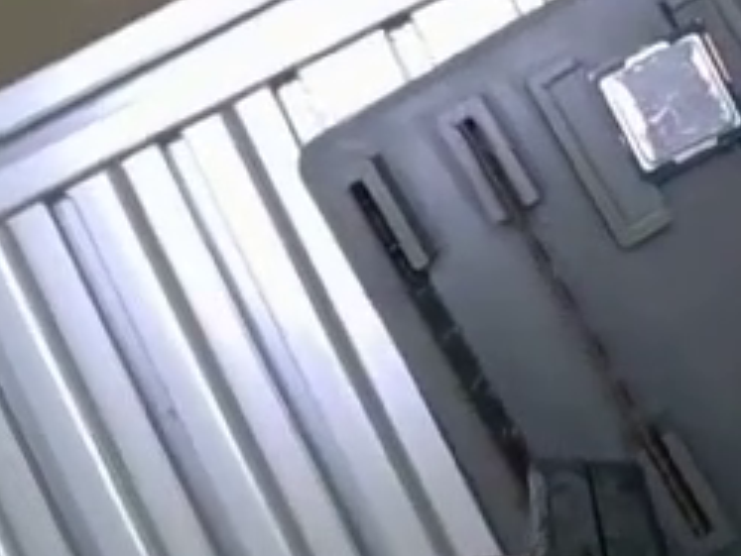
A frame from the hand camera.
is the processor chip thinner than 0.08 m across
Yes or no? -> yes
